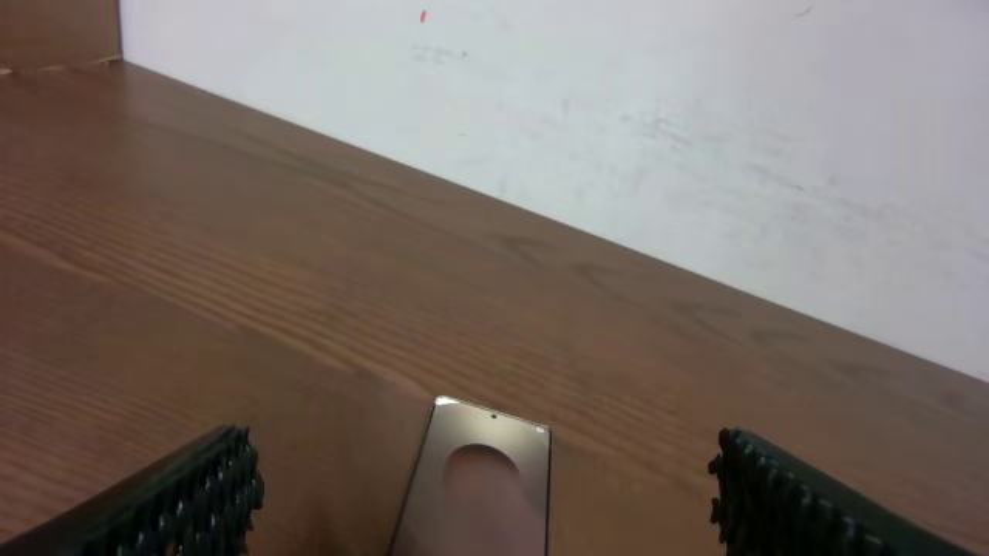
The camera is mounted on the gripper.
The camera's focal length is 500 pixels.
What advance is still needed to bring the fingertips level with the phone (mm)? around 114 mm
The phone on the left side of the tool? yes
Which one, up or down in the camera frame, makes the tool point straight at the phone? down
